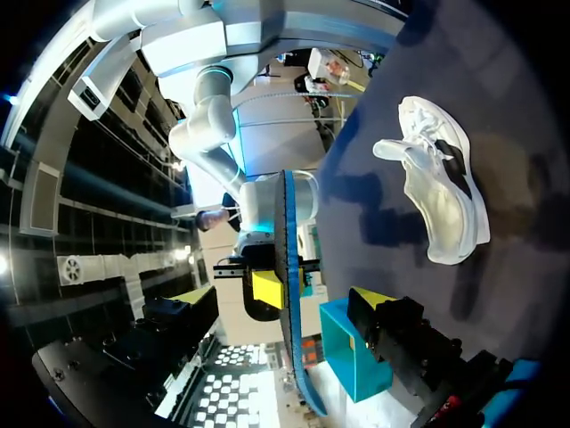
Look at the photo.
the camera and pixel column 169, row 271 more than 10 meters apart? Return a boolean.
Answer: false
the camera and the white shoe seen at column 436, row 197 more than 0.096 meters apart? Return a boolean.
Answer: true
the camera and pixel column 310, row 292 more than 1 meter apart? Return a boolean.
Answer: true
the camera and pixel column 315, row 360 more than 2 meters apart? Return a boolean.
Answer: true
the camera and pixel column 306, row 150 more than 2 meters apart? Return a boolean.
Answer: true
the camera and pixel column 231, row 339 more than 4.3 meters apart? Return a boolean.
Answer: false
